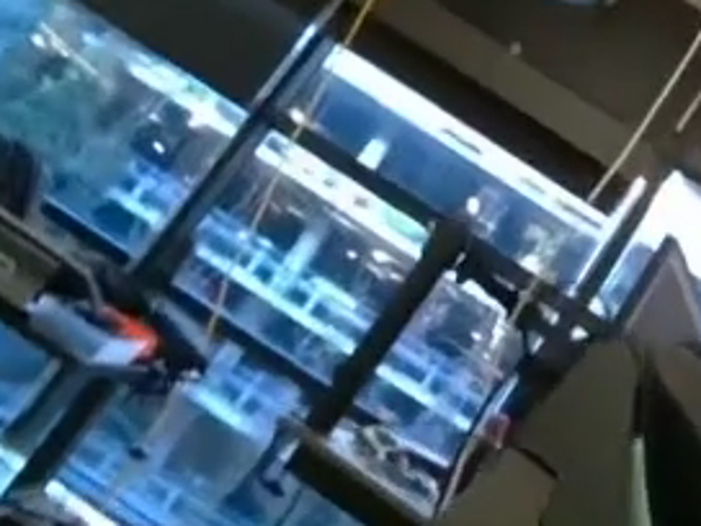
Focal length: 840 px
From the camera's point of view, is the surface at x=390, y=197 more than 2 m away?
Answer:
yes
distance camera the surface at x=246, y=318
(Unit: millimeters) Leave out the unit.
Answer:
3709
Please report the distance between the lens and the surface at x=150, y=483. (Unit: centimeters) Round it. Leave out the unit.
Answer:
355
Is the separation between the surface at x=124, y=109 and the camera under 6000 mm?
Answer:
yes
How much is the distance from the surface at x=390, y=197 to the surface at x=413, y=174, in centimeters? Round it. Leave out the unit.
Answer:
14
